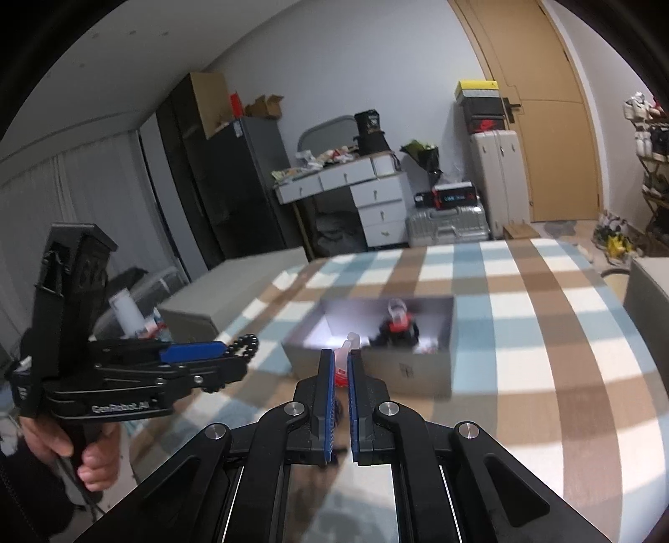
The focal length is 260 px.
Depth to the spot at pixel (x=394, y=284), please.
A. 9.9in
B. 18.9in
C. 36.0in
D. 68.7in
B
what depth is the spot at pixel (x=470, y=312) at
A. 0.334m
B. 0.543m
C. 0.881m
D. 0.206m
A
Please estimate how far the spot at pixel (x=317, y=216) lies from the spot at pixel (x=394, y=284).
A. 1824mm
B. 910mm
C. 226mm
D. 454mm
A
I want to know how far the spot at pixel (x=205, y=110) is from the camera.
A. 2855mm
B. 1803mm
B
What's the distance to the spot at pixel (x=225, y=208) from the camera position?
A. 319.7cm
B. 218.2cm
B
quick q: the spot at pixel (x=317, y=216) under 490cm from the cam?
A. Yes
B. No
A
